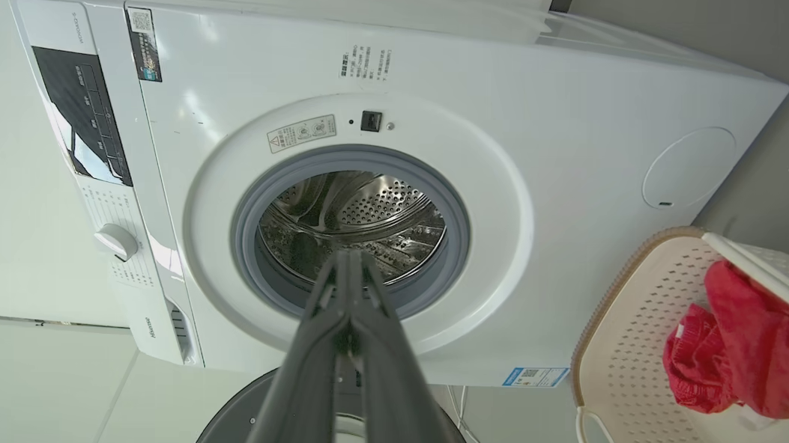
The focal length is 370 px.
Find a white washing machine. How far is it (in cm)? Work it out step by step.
Pixel: (441, 130)
Edges: (66, 161), (709, 196)
Size in the image = √((709 − 66)² + (196 − 161)²) = 644 px
Real size ≈ 79.9 cm
Distance = focal length × real size ÷ size in the image = 370 × 79.9 ÷ 644 = 45.9 cm
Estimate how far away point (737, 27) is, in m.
0.461
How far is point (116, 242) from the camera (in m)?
0.506
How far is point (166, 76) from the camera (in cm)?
37.0
